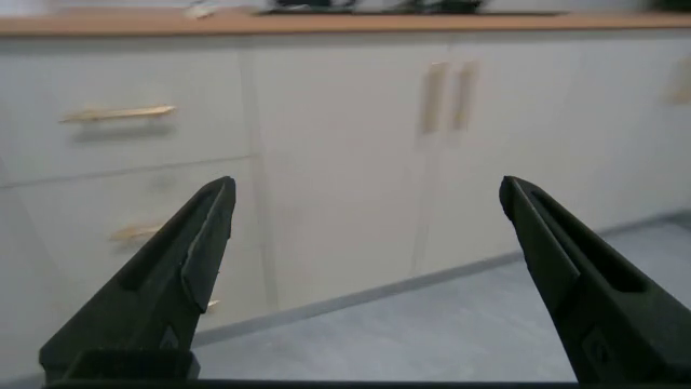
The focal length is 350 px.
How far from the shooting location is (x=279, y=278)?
0.891 meters

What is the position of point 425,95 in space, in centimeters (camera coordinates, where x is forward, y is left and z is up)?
(77.5, -18.4, 21.8)

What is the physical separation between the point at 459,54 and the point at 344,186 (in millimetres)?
381

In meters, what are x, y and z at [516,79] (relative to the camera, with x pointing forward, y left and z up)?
(0.846, -0.422, 0.279)

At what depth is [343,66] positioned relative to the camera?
66.8cm

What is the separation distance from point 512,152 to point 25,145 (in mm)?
1063

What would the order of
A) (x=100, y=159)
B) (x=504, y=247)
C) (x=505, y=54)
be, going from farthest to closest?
(x=504, y=247) > (x=505, y=54) > (x=100, y=159)

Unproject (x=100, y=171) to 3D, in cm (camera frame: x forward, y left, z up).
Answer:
(60.3, 41.8, 4.0)

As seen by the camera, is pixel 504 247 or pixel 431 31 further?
pixel 504 247

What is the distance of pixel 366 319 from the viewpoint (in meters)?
1.018

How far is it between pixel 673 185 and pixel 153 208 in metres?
1.881

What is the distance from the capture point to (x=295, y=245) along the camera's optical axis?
0.855m

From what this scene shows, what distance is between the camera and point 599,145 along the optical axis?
1108 millimetres

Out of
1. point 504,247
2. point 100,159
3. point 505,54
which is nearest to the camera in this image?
point 100,159

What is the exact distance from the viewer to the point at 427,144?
850mm

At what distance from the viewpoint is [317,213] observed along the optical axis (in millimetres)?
832

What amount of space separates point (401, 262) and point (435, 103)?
47.8 centimetres

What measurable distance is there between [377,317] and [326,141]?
0.568 m

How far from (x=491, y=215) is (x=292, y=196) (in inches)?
25.75

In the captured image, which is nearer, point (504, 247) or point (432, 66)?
point (432, 66)

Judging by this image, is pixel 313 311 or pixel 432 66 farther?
pixel 313 311

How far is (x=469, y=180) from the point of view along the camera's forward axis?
97.0 cm

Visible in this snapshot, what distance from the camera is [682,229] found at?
1.464m
